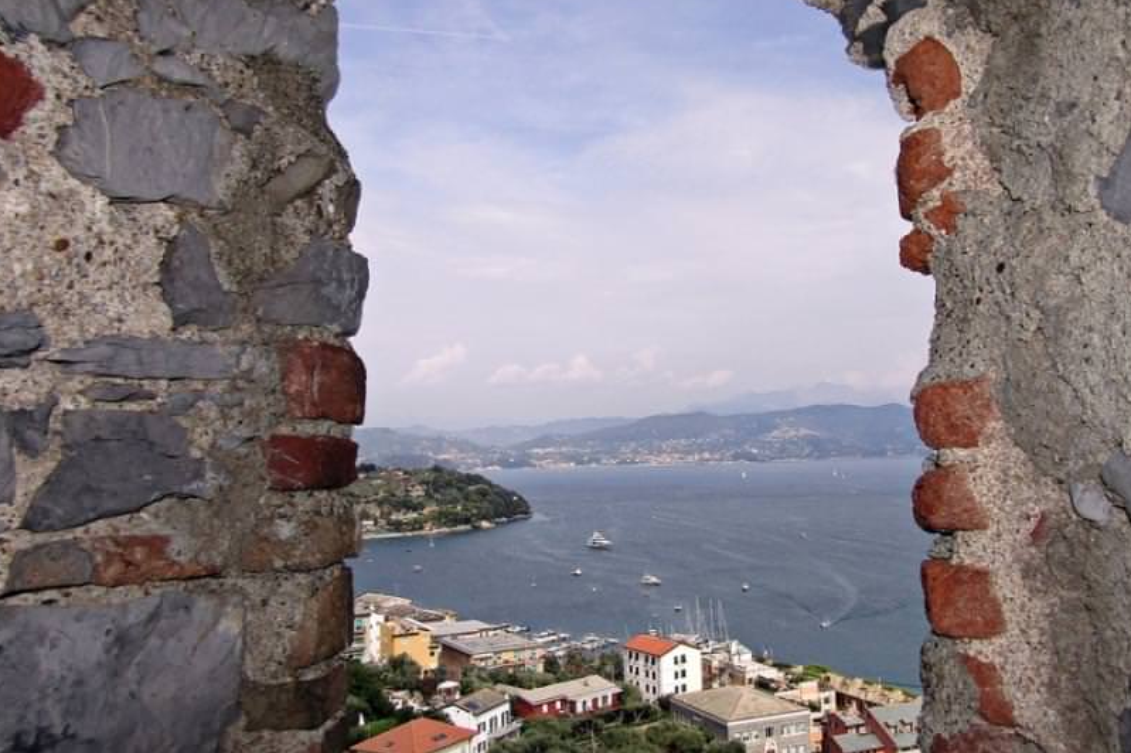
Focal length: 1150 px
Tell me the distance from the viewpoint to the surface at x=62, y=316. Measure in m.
roughly 1.31 m
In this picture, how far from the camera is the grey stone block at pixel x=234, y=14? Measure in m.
roughly 1.42 m
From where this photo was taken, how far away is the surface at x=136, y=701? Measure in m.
roughly 1.32 m
